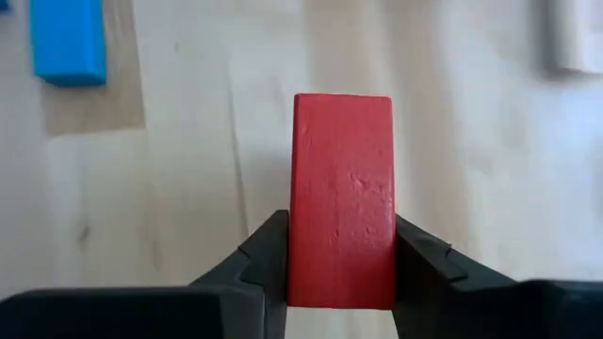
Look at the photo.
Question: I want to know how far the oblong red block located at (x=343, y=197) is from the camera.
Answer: About 84 mm

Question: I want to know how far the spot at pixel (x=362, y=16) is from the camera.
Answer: About 179 mm

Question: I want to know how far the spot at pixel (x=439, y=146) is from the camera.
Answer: About 180 mm

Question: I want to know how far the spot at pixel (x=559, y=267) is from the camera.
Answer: About 185 mm

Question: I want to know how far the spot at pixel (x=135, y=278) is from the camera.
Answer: About 153 mm

